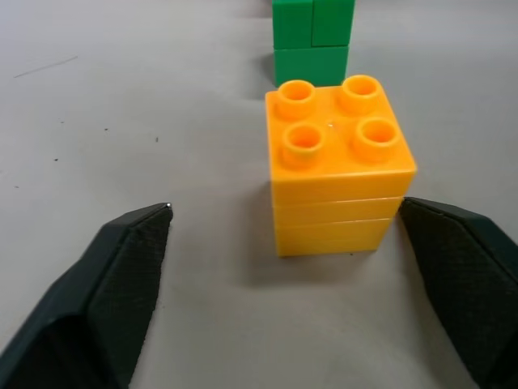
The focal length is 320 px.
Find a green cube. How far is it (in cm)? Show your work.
Location: (317, 65)
Edge pixels: (275, 69), (345, 65)
Size in pixels = √((345 − 275)² + (69 − 65)²) = 70 px
Physical size ≈ 2.9 cm
Depth = focal length × physical size / size in pixels = 320 × 2.9 / 70 = 13.3 cm
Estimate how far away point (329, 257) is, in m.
0.094
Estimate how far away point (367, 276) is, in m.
0.089
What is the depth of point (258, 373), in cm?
7.7
